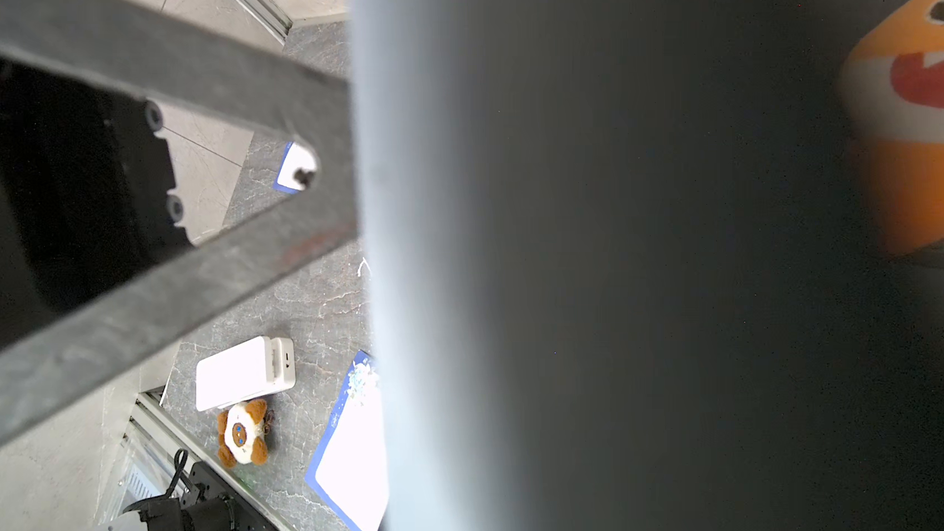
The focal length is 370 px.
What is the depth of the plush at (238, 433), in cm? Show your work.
Actual size: about 6.6 cm
Edges: (219, 433), (265, 433)
Size in pixels = 265 - 219 = 46 px
Depth = focal length * actual size / size in pixels = 370 * 6.6 / 46 = 53.1 cm
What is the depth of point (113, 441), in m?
0.667
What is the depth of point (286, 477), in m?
0.496
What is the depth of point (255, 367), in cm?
49.5
